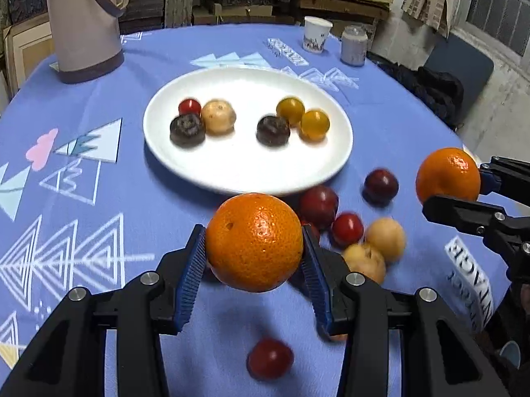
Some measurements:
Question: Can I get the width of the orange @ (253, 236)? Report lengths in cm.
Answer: 4.3cm

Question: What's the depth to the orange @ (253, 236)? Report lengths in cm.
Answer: Estimated at 9.8cm.

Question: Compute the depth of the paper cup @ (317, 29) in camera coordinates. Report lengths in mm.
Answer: Roughly 542mm from the viewpoint.

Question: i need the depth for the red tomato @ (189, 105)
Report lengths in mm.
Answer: The camera is 305mm from the red tomato @ (189, 105).

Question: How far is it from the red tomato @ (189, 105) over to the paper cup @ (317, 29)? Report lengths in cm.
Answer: Straight line: 42.5cm.

